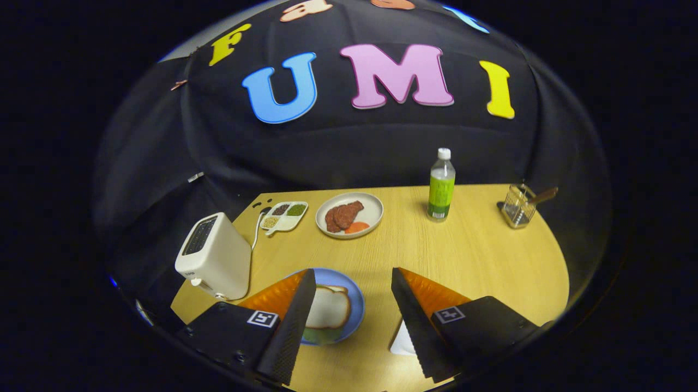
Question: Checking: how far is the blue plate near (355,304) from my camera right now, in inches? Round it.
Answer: It's roughly 11 in from the lens.

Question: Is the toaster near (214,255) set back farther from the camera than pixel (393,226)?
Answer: nope

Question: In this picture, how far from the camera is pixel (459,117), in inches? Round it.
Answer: That's 19 in.

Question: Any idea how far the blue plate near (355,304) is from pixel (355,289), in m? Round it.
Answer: About 0.04 m.

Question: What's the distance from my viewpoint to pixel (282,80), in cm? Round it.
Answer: Its depth is about 48 cm.

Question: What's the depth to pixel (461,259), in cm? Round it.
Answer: Maybe 33 cm.

